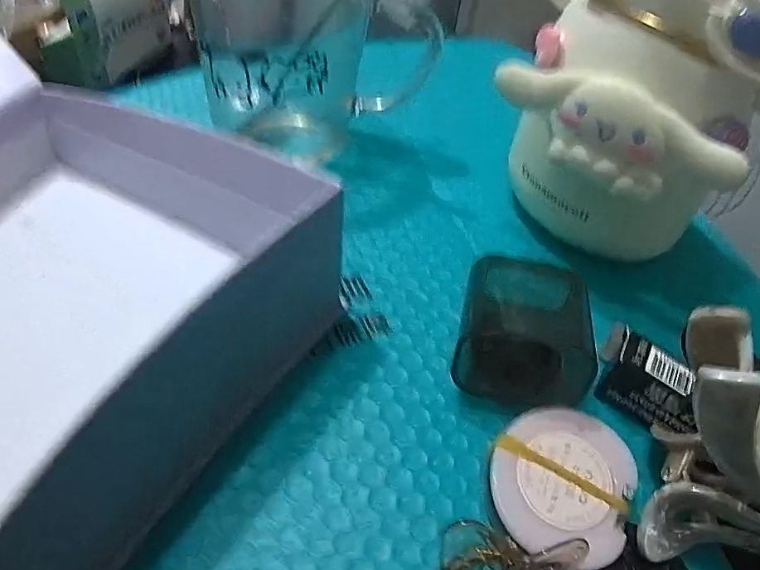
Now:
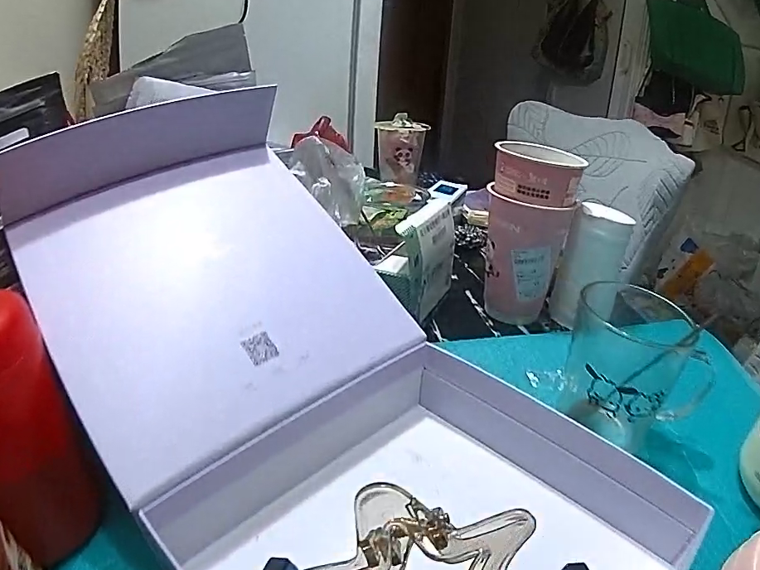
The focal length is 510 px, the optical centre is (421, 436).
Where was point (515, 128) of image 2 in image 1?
out of view
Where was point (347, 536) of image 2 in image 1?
out of view
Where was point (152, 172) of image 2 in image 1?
out of view
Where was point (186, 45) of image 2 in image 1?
out of view
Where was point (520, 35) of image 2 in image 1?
out of view
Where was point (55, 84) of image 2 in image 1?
out of view
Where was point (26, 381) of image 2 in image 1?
out of view
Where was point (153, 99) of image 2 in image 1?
out of view
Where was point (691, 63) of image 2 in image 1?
out of view
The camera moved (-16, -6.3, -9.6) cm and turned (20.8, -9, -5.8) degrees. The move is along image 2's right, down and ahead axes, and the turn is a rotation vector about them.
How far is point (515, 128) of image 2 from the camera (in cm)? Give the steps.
Same point in image 1: out of view, so can't triangulate
Estimated depth: about 79.3 cm
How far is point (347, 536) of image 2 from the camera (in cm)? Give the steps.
Same point in image 1: out of view, so can't triangulate
Estimated depth: about 29.1 cm
